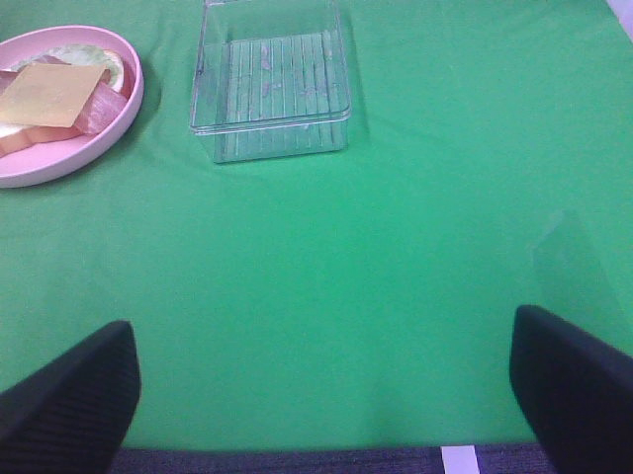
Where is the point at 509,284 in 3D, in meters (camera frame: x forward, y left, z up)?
(0.345, -0.134, -0.046)

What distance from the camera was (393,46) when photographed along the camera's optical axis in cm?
50.1

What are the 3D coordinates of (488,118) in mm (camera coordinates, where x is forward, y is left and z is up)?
(434, -149, 88)

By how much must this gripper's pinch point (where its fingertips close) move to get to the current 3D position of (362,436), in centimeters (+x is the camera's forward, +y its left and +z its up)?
(18.0, -2.7, -10.0)

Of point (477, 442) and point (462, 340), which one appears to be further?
point (462, 340)

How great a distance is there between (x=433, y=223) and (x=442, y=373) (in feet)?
0.375

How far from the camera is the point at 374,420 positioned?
304 mm

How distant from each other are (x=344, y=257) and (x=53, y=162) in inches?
9.87

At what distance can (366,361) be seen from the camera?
324mm

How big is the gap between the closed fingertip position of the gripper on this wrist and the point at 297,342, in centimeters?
22.2

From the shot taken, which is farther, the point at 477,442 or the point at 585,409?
the point at 477,442

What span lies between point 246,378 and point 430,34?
38.1 centimetres

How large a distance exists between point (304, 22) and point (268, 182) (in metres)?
0.208

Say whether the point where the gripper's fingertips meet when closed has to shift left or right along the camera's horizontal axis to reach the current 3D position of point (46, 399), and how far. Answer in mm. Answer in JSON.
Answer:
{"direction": "left", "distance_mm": 45}

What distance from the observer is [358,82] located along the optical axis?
0.476 m

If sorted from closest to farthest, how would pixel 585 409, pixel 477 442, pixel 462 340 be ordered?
pixel 585 409 < pixel 477 442 < pixel 462 340

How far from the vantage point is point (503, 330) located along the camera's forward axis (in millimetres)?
328

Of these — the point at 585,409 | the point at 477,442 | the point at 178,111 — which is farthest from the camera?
the point at 178,111

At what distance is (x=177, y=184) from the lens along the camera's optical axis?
1.391 feet

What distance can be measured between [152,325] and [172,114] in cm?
21.4

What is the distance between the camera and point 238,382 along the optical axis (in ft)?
1.066

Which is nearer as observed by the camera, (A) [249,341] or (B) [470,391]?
(B) [470,391]

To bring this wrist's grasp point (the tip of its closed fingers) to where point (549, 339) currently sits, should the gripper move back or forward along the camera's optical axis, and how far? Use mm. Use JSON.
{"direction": "back", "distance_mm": 18}

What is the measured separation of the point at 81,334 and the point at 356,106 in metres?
0.295

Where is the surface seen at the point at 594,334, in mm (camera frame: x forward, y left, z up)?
(320, -178, -74)

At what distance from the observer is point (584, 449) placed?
3.67 inches

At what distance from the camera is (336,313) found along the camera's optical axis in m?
0.345
